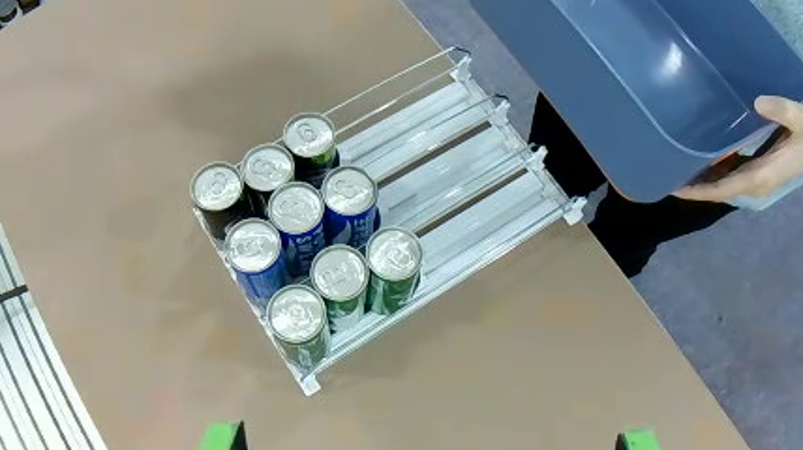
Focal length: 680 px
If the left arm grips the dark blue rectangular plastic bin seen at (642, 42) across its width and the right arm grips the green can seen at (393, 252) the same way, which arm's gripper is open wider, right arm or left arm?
left arm
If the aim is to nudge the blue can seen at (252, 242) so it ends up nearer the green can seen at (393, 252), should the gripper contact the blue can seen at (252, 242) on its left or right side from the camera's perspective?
left
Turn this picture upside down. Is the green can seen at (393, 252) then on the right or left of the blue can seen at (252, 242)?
left
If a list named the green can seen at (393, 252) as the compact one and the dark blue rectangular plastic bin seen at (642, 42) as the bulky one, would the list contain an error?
no
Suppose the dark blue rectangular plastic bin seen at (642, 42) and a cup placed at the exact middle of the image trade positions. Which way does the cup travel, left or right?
right
